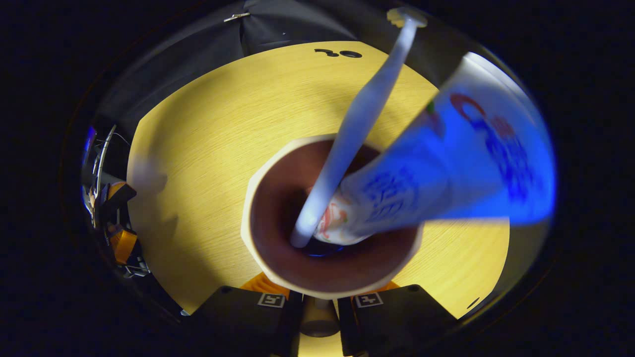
Q1. Is it the point at (232, 182) or the point at (314, 292) that's closer to the camera?
A1. point at (314, 292)

Q2. Estimate the distance between the camera and the point at (223, 184). Measure in m.
A2. 0.174

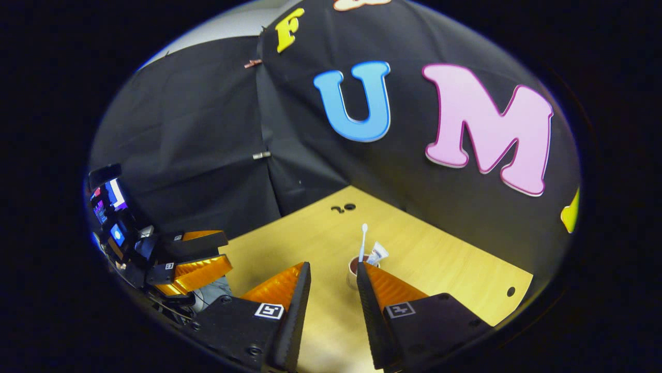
Q3. Is it the point at (386, 127) or the point at (291, 201) that's closer to the camera?
A3. point at (386, 127)

Q4. Estimate the distance between the camera and the point at (321, 83). Measure in m.
A4. 0.476

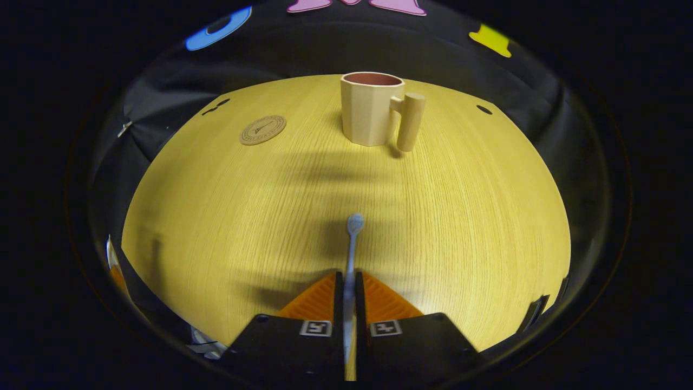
Q5. Is it the point at (481, 265) or the point at (430, 123) that's closer to the camera?
A5. point at (481, 265)

Q6. Estimate the distance between the camera and the point at (419, 273). Measure in m.
A6. 0.133

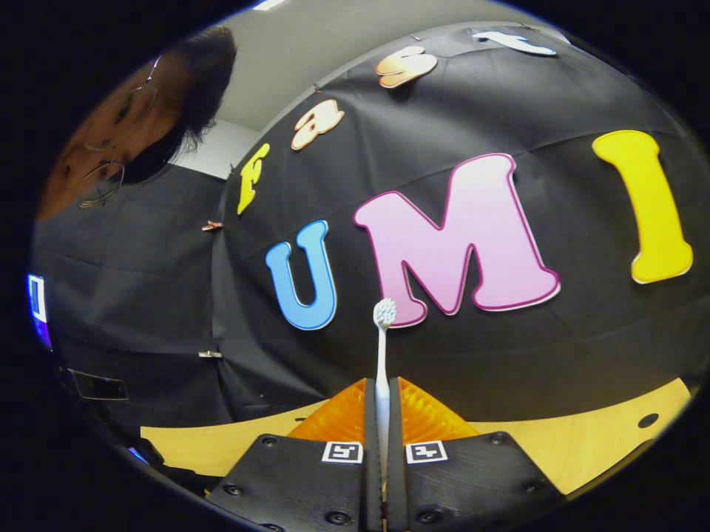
Q7. Is it the point at (396, 345) or the point at (251, 355) that's closer to the camera?
A7. point at (396, 345)

Q8. Estimate the distance between the camera and the point at (237, 308). Measure in m.
A8. 0.929

